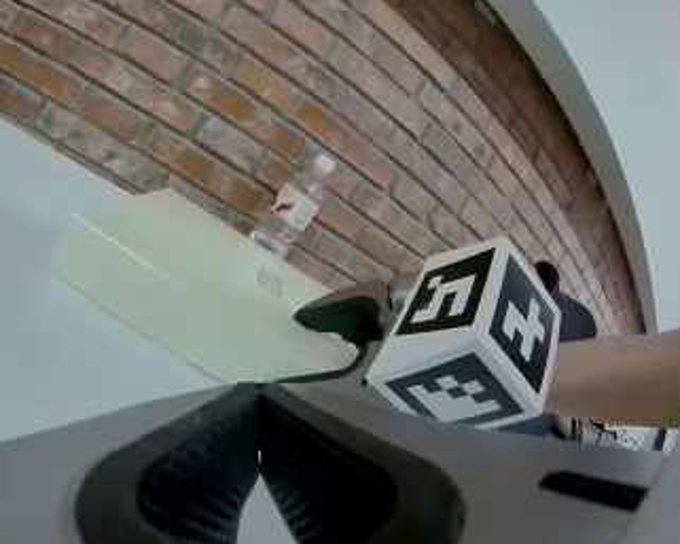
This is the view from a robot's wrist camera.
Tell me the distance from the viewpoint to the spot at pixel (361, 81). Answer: 0.511m
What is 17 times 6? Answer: 102
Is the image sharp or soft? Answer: The image is rather soft, with little fine detail.
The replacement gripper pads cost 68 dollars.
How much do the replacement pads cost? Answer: 68 dollars
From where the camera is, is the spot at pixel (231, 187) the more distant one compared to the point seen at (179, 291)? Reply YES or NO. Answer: YES
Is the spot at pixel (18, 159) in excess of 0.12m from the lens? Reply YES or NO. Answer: YES
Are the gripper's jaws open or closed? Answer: The tips of the jaws are closed together.
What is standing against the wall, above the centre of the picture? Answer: A clear plastic bottle
